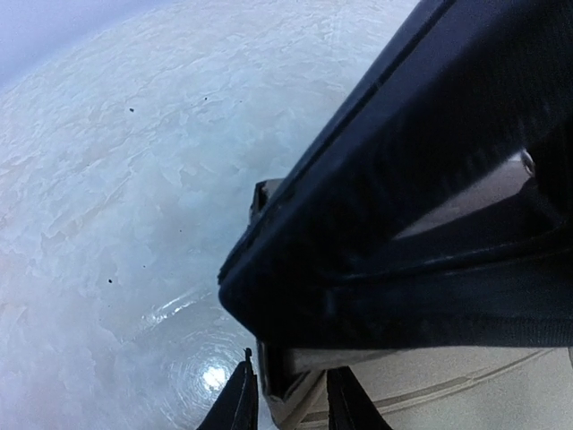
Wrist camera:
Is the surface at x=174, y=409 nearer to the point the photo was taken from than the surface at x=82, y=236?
yes

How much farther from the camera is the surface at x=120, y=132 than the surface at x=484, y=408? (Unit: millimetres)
104

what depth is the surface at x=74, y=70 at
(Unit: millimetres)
290

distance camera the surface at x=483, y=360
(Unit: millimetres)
134

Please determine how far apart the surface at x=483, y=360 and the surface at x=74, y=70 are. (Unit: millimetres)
463

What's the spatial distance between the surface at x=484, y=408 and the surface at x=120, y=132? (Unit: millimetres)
306

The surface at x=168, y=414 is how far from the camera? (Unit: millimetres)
122

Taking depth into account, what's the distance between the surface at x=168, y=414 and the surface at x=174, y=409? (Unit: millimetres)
4

